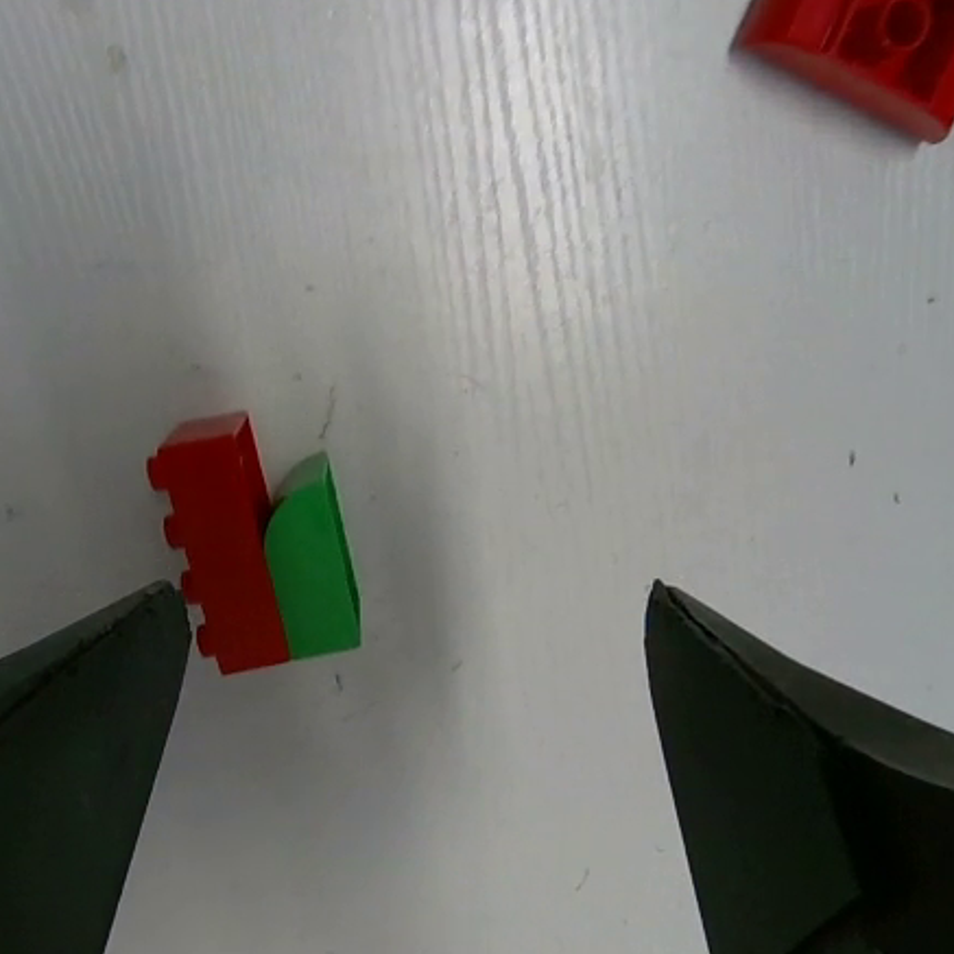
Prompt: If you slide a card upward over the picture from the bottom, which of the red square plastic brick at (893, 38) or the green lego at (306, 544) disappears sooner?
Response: the green lego

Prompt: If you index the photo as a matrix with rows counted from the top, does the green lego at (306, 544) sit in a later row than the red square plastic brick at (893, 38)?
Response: yes

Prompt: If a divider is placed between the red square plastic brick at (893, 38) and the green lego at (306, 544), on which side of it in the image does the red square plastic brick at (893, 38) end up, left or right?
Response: right

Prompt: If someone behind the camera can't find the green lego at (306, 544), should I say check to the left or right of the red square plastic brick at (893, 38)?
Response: left

